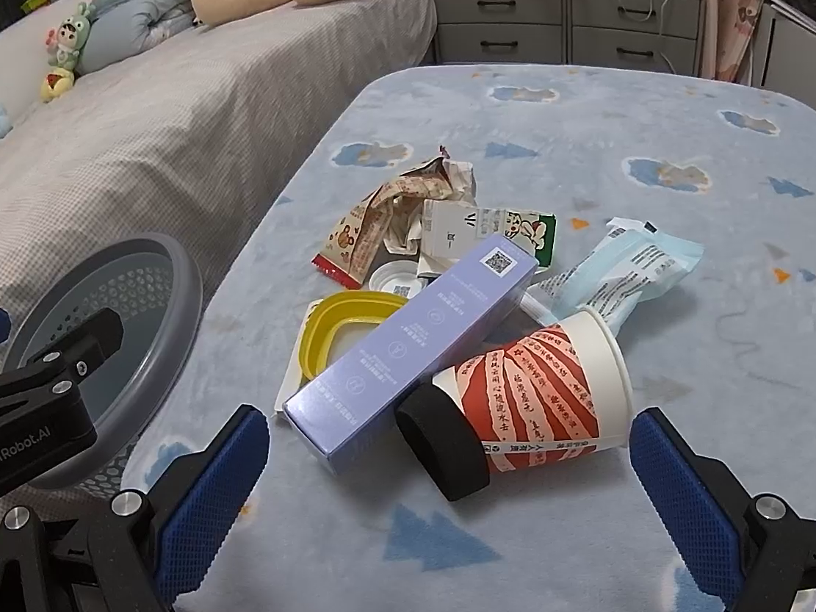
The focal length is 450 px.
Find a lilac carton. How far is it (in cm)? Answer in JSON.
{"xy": [341, 410], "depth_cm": 18.2}
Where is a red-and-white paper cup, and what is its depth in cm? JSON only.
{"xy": [549, 397], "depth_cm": 17.9}
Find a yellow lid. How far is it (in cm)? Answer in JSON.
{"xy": [345, 307], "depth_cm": 28.7}
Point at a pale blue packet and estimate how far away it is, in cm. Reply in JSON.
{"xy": [639, 261], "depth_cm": 24.9}
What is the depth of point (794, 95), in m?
0.916
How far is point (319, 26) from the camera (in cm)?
80.1
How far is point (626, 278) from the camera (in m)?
0.244
